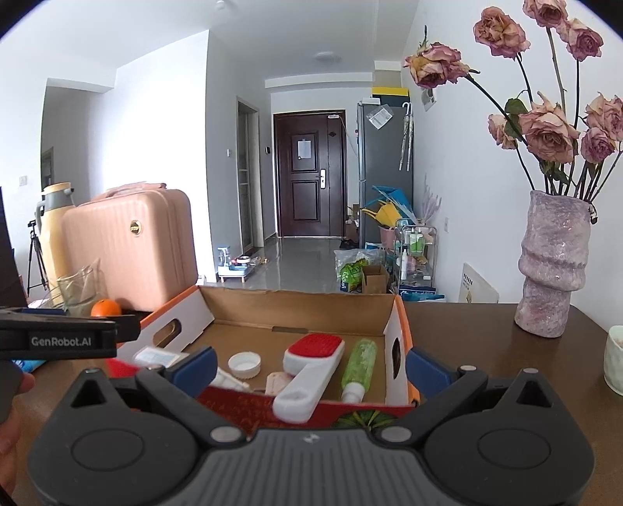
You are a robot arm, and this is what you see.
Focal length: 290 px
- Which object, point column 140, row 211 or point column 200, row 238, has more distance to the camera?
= point column 200, row 238
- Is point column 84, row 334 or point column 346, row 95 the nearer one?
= point column 84, row 334
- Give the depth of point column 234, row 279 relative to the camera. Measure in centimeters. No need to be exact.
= 297
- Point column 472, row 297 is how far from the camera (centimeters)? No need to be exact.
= 119
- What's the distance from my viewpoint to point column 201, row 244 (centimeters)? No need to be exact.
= 277
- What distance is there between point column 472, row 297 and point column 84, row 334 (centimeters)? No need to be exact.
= 138
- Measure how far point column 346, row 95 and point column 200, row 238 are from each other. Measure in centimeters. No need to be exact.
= 321
